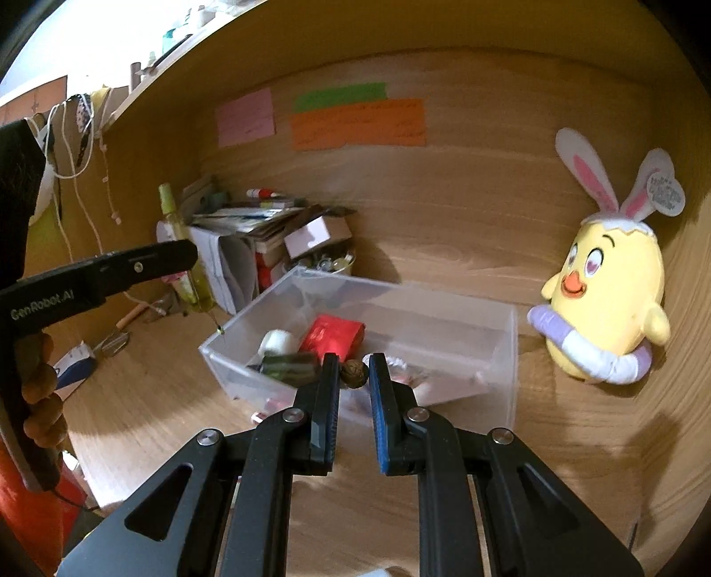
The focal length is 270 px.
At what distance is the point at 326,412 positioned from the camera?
3.02 inches

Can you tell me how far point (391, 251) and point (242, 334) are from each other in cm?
24.9

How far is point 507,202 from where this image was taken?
293mm

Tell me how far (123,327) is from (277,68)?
515 mm

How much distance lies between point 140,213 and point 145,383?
1.041ft

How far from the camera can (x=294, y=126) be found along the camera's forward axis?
363 millimetres

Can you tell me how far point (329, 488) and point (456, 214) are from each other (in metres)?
0.34

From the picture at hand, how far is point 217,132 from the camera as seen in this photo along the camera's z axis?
0.42m

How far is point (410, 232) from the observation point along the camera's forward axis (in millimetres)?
380

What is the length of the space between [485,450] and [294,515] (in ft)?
0.60

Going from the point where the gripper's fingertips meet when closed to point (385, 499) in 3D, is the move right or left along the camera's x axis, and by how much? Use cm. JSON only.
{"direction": "right", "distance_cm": 2.6}

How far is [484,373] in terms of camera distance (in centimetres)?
25.9

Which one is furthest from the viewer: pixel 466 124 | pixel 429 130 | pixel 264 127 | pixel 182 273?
pixel 264 127

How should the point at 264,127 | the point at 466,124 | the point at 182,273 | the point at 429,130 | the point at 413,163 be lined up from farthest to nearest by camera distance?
the point at 264,127, the point at 413,163, the point at 429,130, the point at 466,124, the point at 182,273

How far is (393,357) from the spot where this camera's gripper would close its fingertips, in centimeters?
17.5

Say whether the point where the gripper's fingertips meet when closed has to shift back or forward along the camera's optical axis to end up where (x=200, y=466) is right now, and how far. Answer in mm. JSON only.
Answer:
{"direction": "back", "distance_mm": 80}

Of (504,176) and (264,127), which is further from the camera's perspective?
(264,127)

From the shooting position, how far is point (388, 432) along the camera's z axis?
0.226 feet

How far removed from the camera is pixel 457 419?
221mm

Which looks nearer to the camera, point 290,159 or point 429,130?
point 429,130

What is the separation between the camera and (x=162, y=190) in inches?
12.25

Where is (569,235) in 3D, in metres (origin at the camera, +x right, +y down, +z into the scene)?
(0.285, -0.078, 0.267)

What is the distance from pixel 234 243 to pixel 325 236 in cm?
12.8

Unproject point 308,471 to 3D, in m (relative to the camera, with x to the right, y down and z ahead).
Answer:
(-0.011, 0.046, 0.061)

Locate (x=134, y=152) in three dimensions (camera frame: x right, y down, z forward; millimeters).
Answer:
(-402, -266, 338)

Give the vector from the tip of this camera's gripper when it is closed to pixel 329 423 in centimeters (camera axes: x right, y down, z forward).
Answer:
(-0.7, 0.1, -5.6)

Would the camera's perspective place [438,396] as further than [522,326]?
No
